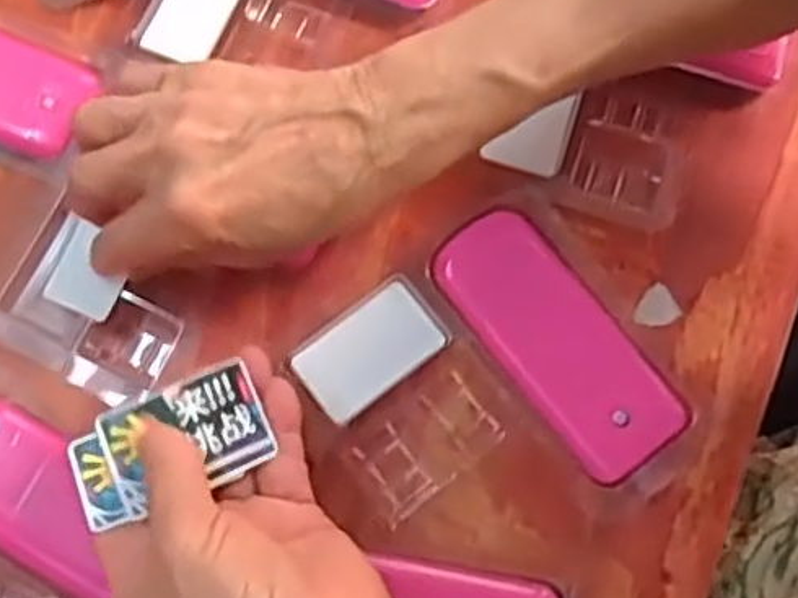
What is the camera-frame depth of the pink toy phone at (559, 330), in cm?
35.5
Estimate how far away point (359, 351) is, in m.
0.352
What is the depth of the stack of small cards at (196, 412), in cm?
30.5
